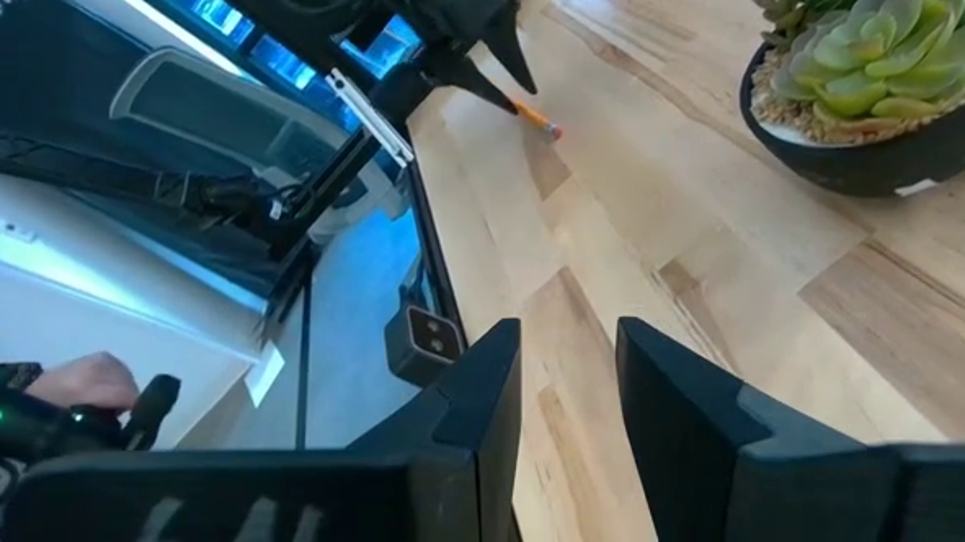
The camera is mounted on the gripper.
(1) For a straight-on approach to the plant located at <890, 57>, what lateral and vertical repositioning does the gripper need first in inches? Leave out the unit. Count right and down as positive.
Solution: 4.5, -2.1
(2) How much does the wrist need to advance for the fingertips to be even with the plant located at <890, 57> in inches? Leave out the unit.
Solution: 3.7
